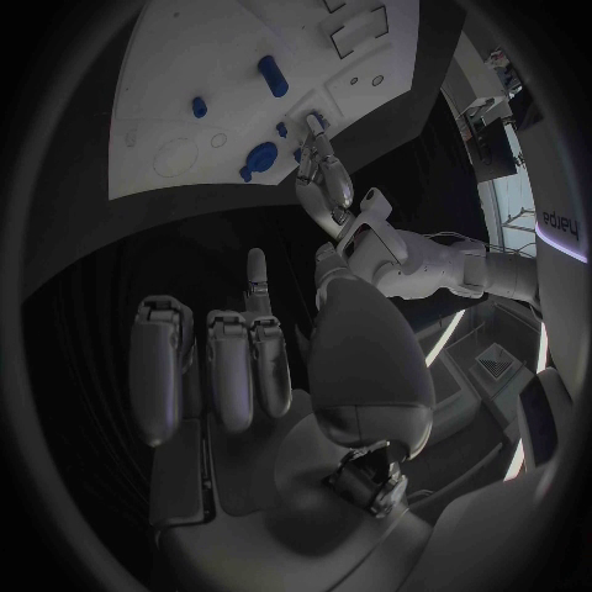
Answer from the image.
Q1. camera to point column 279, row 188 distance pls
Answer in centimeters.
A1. Depth: 45.8 centimeters.

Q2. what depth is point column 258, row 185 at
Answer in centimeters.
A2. Maybe 37.8 centimeters.

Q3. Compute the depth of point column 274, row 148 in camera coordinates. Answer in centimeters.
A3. Looks like 24.8 centimeters.

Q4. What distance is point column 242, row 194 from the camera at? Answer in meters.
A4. 0.373 meters or so.

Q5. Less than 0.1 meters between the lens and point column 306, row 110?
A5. nope

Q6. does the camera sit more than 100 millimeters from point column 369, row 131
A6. yep

